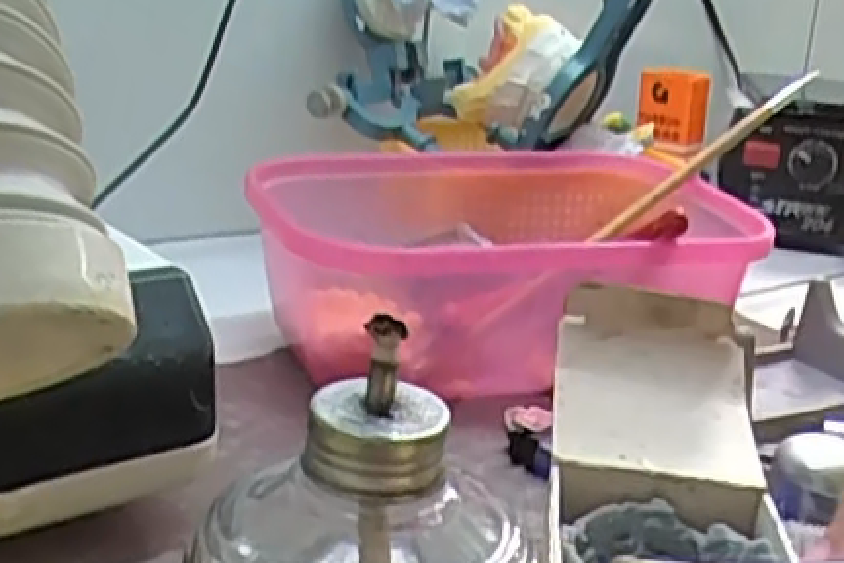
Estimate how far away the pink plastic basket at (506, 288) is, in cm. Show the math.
Edge pixels: (263, 252), (769, 252)
Physical span ≈ 20.3 cm
Span in the image = 769 − 263 = 506 px
Focal length ≈ 1080 px
Depth = focal length × physical span ÷ span in the image = 1080 × 20.3 ÷ 506 = 43.3 cm
